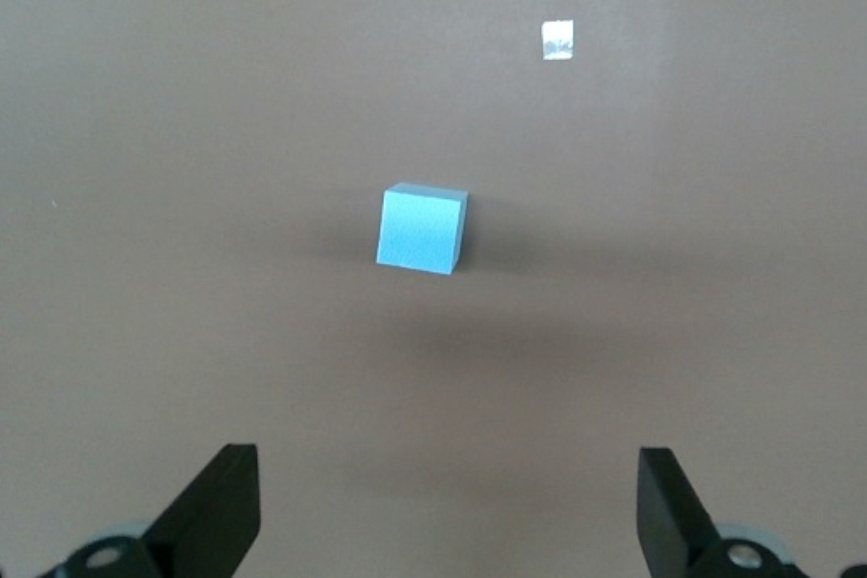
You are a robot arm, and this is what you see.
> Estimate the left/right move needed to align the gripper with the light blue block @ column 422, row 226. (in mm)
Left 44mm.
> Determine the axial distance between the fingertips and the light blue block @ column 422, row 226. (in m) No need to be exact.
~0.34m.
